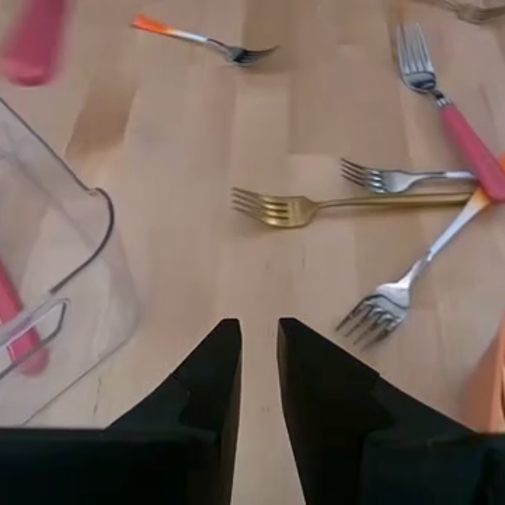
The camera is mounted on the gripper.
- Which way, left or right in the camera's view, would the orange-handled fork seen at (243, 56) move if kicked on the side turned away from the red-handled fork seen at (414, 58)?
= right
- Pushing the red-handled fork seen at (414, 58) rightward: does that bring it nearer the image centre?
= no
